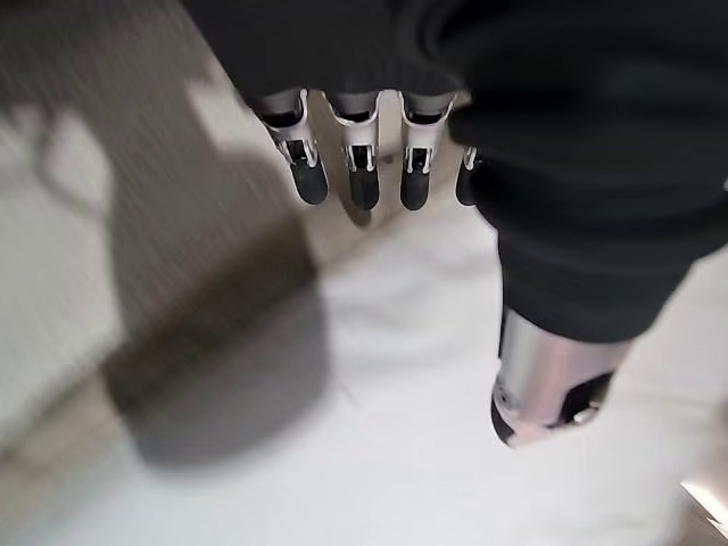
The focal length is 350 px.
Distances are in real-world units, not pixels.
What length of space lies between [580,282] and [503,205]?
2.6 centimetres

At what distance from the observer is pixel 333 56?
72mm

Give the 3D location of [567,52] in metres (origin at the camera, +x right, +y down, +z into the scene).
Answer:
(0.027, -0.033, 0.049)

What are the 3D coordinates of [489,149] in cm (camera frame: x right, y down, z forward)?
(2.2, -2.6, 6.5)

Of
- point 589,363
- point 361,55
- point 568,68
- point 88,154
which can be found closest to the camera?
point 568,68

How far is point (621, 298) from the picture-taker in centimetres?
8.1

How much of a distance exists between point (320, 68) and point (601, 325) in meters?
0.092

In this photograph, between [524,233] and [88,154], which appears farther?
[88,154]

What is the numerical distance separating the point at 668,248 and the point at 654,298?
0.073 feet

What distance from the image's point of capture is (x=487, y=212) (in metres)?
0.079

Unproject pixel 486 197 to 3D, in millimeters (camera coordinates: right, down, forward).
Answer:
(25, -21, 78)

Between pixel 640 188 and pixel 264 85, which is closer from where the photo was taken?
pixel 640 188

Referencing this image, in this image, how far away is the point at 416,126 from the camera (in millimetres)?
148

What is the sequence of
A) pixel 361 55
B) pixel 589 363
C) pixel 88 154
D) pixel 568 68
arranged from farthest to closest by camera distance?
pixel 88 154 > pixel 589 363 > pixel 361 55 > pixel 568 68

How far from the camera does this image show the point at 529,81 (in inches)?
2.13

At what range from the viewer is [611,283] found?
7.8 centimetres

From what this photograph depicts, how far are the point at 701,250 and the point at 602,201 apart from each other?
0.072ft

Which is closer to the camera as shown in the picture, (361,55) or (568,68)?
(568,68)

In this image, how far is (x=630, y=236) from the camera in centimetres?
6.4

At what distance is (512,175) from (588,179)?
15 millimetres

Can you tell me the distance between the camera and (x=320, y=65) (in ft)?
0.248

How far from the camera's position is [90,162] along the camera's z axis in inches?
8.35

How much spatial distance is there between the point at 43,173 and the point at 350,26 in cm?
23.2
